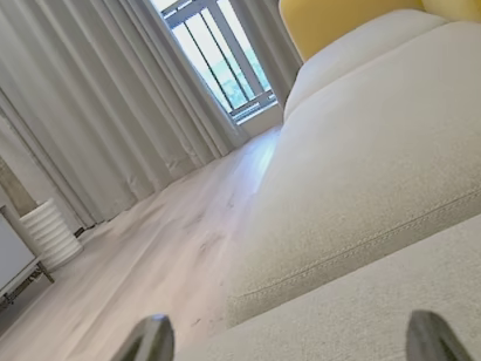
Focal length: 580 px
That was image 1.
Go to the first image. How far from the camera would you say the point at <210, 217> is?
Around 8.7 ft.

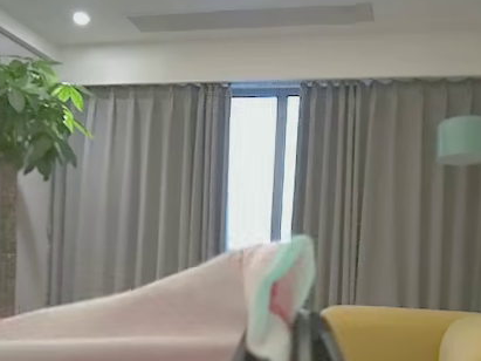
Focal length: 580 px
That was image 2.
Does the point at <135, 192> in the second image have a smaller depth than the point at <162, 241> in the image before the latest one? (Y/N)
N.

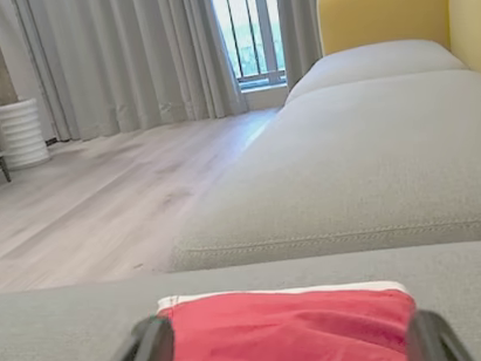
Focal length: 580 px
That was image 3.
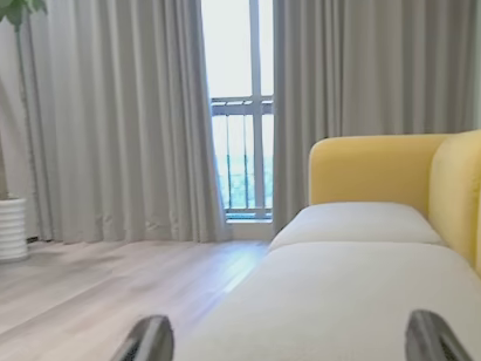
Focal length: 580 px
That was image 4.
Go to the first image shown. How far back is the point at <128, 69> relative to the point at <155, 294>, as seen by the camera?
Around 6.3 ft.

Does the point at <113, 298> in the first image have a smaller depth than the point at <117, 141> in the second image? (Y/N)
Y.

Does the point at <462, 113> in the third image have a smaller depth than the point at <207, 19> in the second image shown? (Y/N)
Y.

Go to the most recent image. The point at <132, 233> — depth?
Around 13.4 ft.

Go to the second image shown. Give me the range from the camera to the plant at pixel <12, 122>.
Around 11.0 ft.

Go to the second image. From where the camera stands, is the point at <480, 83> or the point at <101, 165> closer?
The point at <480, 83>.

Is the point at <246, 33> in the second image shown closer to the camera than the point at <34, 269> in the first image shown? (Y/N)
N.

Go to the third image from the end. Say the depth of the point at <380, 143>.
Around 12.1 ft.

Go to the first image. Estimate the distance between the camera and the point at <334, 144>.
Around 3.1 ft.

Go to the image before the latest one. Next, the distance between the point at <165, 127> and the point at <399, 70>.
Around 8.2 ft.

